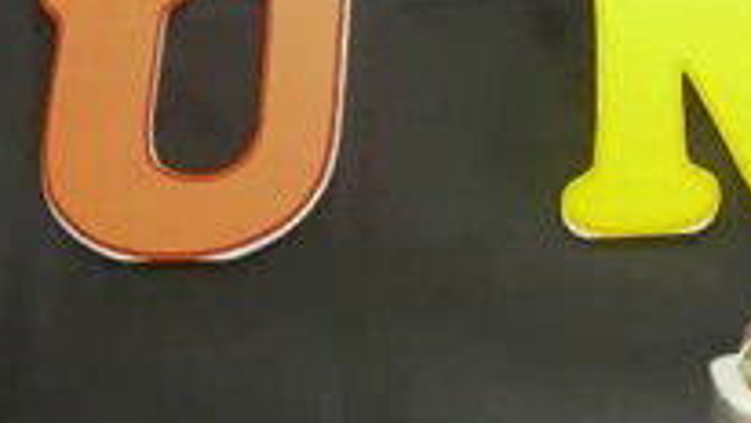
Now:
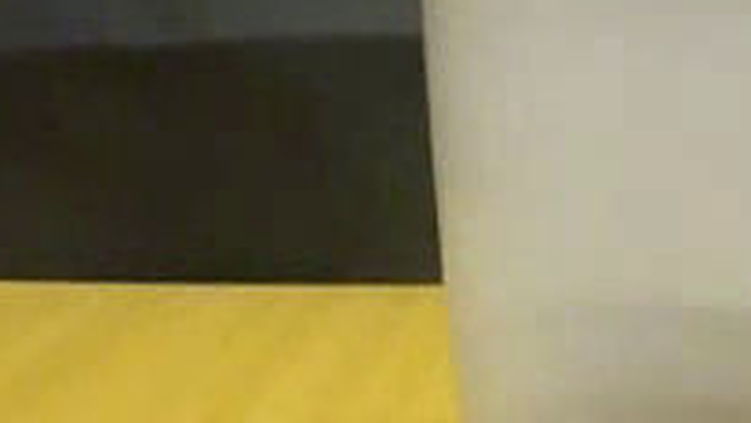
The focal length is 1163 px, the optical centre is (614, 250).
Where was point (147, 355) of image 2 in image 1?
out of view
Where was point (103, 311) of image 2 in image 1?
out of view
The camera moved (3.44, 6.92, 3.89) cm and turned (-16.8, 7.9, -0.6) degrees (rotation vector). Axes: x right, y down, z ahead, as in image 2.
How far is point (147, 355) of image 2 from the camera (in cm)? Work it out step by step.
In image 1: out of view, so can't triangulate
Estimated depth ≈ 60.3 cm
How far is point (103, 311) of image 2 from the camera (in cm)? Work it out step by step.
In image 1: out of view, so can't triangulate
Estimated depth ≈ 66.8 cm
